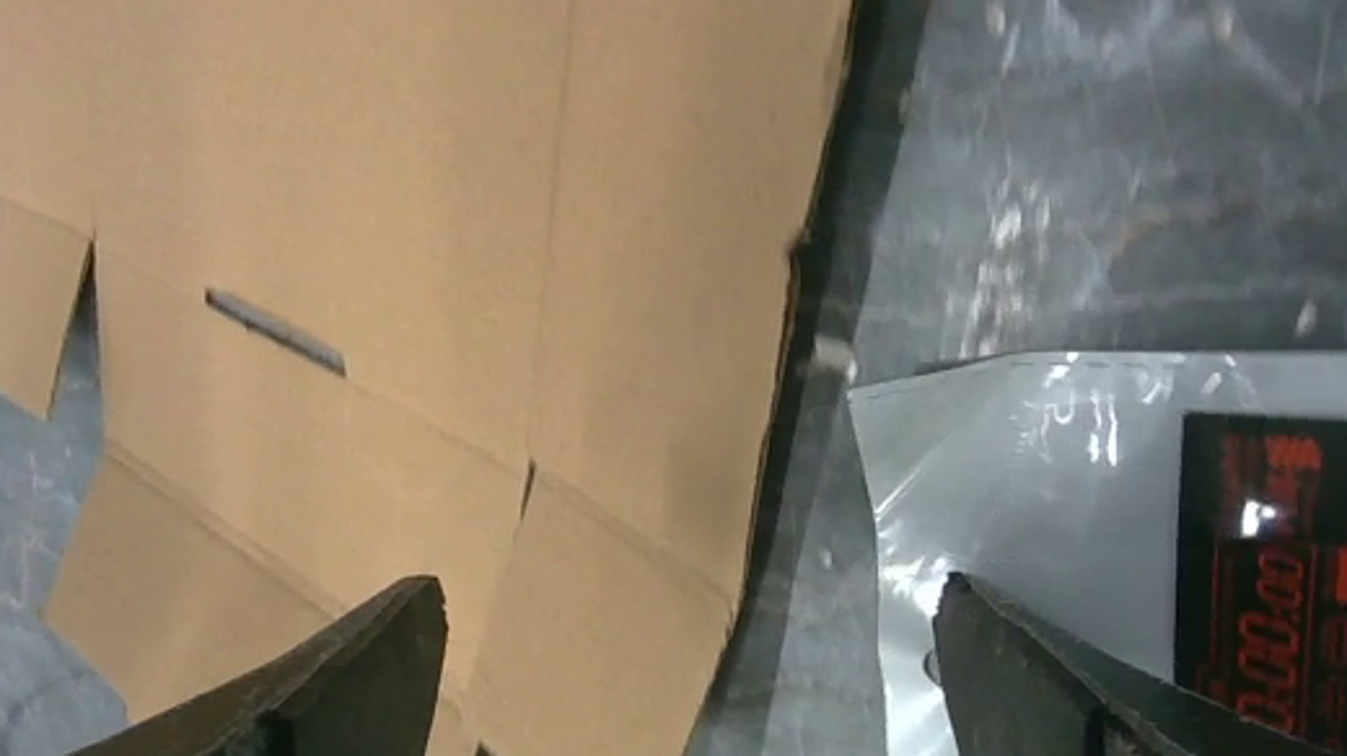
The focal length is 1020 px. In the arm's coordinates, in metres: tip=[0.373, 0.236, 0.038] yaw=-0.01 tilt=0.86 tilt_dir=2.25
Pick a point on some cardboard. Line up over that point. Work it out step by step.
Cardboard: at (428, 151)
Where the gripper would land: (754, 567)
Error right in the picture ≈ -0.080 m
Error up in the picture ≈ 0.067 m
Picture right, in the arm's axes = (cos(yaw), sin(yaw)) = (cos(-0.01), sin(-0.01)) = (1.000, -0.010)
Picture up, in the arm's axes = (-sin(yaw), cos(yaw)) = (0.010, 1.000)
Move = error right · picture right + error up · picture up = -0.080 · (1.000, -0.010) + 0.067 · (0.010, 1.000) = (-0.079, 0.068) m
Goal = tip + move = (0.373, 0.236) + (-0.079, 0.068) = (0.294, 0.304) m
Distance to move = √((-0.079)² + 0.068²) = 0.104 m
Lined up already (within 0.02 m)? 0.104 ≥ 0.02, so no
